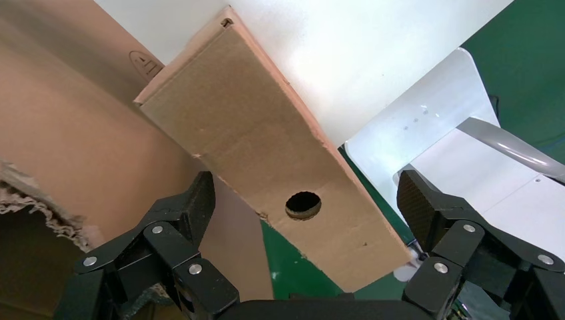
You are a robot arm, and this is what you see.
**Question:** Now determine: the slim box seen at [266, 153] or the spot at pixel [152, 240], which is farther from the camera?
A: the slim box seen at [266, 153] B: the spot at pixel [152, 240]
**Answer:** A

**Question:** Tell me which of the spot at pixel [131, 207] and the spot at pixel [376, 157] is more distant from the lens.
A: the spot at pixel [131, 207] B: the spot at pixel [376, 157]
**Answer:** B

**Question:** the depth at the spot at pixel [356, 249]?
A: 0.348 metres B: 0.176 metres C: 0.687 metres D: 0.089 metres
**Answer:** B

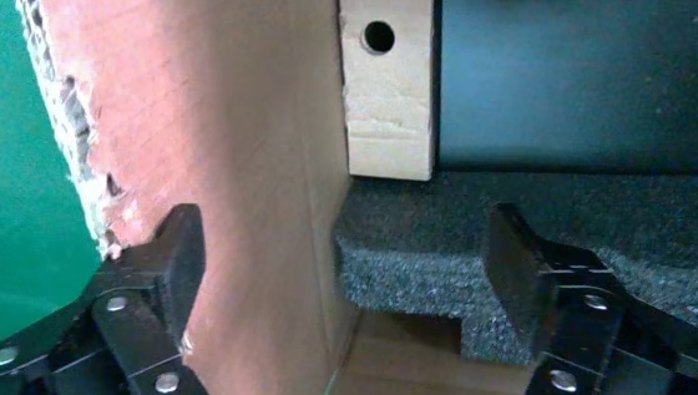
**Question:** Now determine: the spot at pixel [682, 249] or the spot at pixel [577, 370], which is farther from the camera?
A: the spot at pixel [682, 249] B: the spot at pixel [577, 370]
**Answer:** A

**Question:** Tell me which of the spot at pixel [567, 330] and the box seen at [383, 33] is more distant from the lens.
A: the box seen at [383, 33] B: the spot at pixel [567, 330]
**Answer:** A

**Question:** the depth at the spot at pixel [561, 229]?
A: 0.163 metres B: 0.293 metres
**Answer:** B

